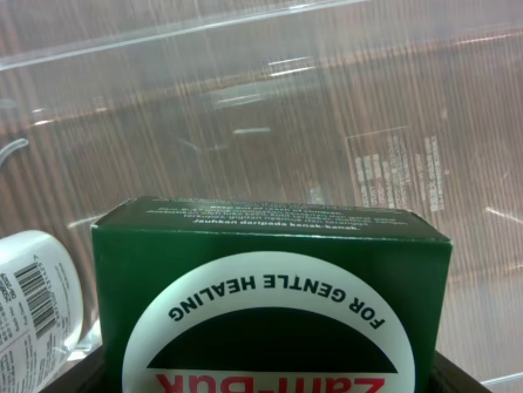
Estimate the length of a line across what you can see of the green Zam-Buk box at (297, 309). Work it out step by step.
Real span: about 6.3 cm
Edges: (100, 309), (440, 309)
Apparent span = 440 - 100 = 340 px
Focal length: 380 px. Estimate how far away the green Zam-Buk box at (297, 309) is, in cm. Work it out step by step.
Depth = focal length * real span / apparent span = 380 * 6.3 / 340 = 7.0 cm
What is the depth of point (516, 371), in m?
0.206
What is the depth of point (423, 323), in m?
0.071
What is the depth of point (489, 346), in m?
0.201
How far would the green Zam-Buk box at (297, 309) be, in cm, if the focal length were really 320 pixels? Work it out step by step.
Depth = focal length * real span / apparent span = 320 * 6.3 / 340 = 5.9 cm
